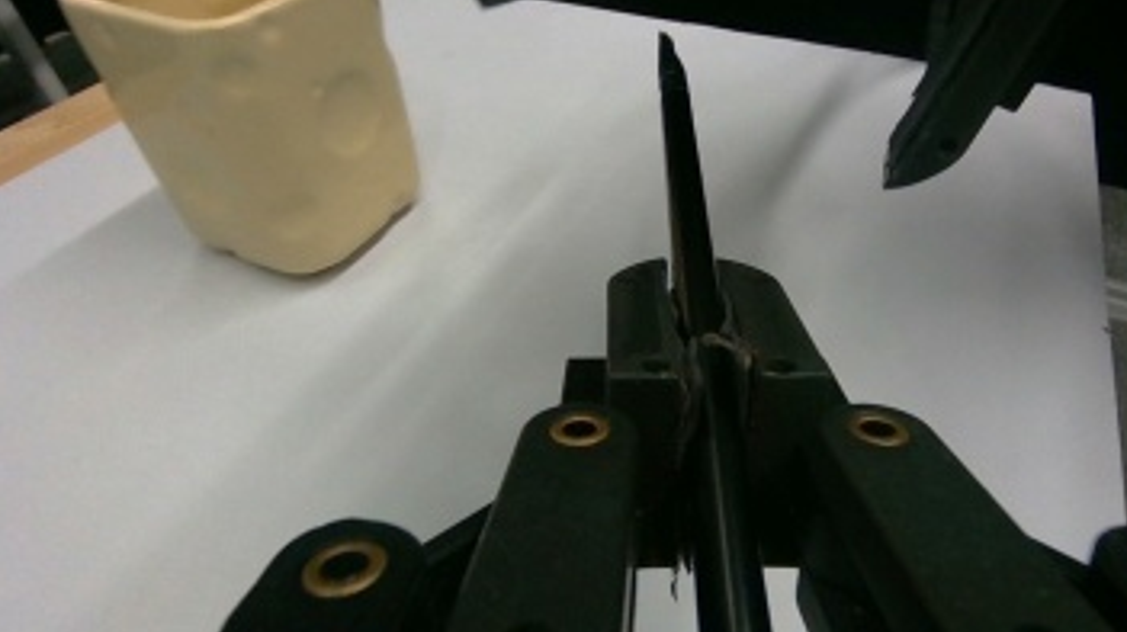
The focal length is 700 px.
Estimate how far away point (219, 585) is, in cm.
20.0
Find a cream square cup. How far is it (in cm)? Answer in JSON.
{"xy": [223, 24], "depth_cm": 21.5}
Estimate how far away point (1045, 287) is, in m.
0.287
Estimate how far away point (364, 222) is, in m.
0.294
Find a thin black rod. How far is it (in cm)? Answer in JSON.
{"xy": [730, 579], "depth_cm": 6.9}
